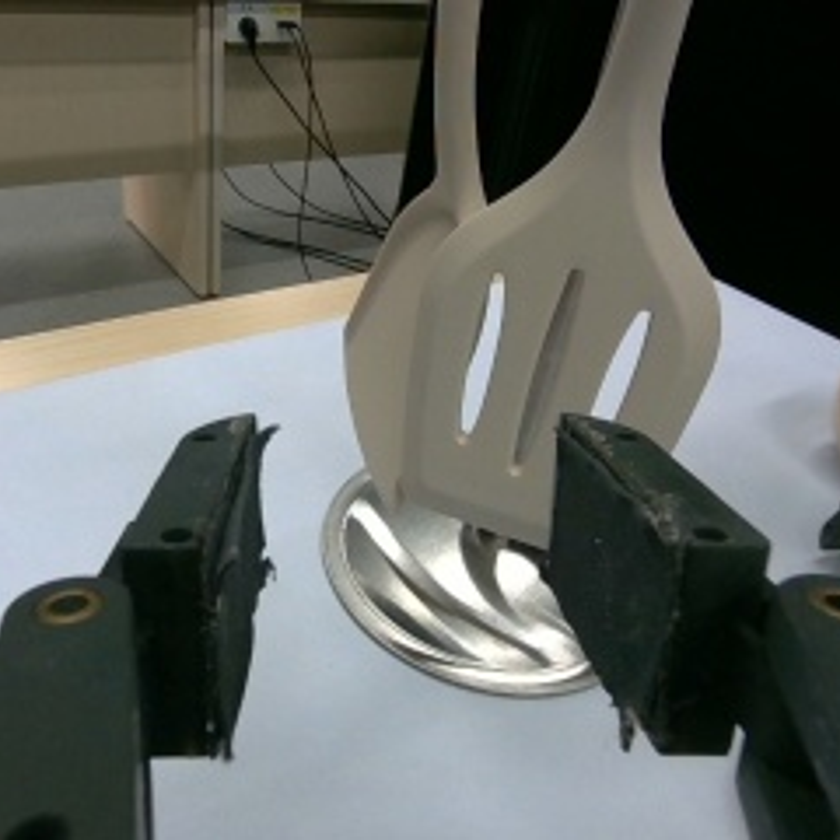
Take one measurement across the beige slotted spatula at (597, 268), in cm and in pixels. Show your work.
Physical size ≈ 6.6 cm
Endpoints: (464, 224), (717, 309)
Size in pixels = √((717 − 464)² + (309 − 224)²) = 267 px
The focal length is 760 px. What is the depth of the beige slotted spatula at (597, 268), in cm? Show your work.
Depth = focal length × physical size / size in pixels = 760 × 6.6 / 267 = 18.8 cm
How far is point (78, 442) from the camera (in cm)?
36.5
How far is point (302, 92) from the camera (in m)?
1.58
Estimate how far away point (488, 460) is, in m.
0.21
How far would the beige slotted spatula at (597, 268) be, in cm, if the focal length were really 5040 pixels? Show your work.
Depth = focal length × physical size / size in pixels = 5040 × 6.6 / 267 = 124.6 cm
